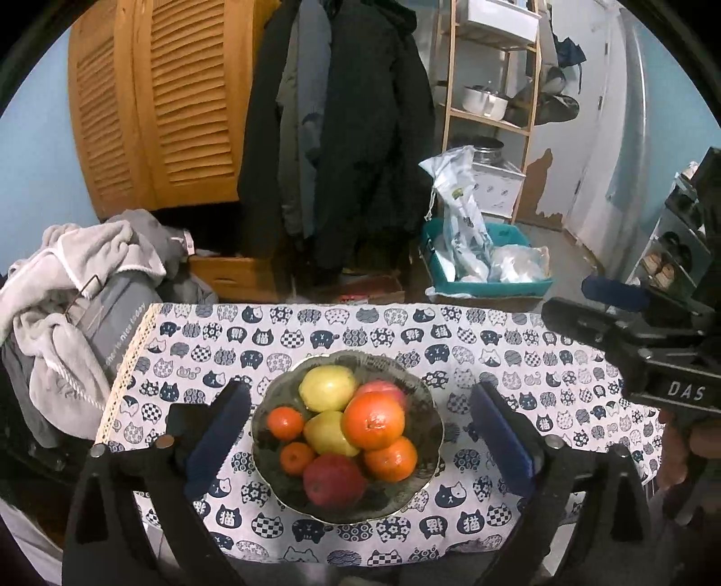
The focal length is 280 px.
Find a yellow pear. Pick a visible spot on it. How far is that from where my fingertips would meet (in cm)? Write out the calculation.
Where the fingertips would meet: pixel (358, 376), depth ≈ 13.1 cm
Yellow pear: pixel (329, 387), depth ≈ 34.7 cm
Ahead = object depth - fingertip depth = 34.7 - 13.1 = 21.6 cm
Right of the fingertips ≈ -3.8 cm
Down from the fingertips ≈ 7.3 cm
Straight-line distance = sqrt(ahead^2 + right^2 + down^2) = sqrt(21.6^2 + (-3.8)^2 + 7.3^2) = 23.1 cm
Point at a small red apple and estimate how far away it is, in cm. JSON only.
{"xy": [376, 383], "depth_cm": 34.9}
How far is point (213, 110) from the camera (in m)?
0.492
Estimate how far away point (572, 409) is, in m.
0.368
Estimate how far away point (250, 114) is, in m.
0.478
